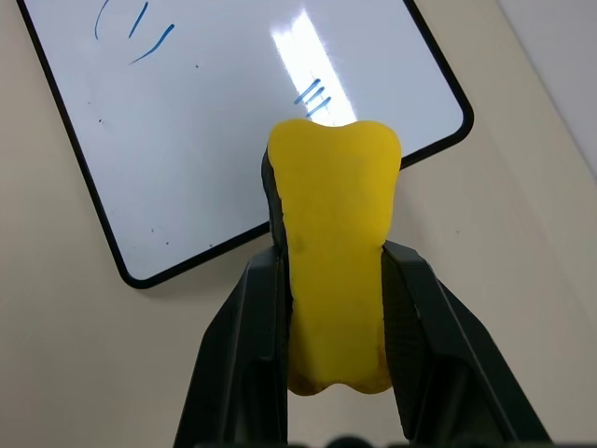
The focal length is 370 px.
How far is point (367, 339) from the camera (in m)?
0.086
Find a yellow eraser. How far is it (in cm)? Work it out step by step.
Position in the image: (334, 234)
Edges: (331, 385), (334, 126)
Span in the image = sqrt((334 - 331)**2 + (385 - 126)**2) = 259 px
Actual span ~ 6.6 cm
Depth = focal length * actual span / span in the image = 370 * 6.6 / 259 = 9.4 cm
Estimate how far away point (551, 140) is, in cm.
22.9
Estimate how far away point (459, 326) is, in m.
0.067
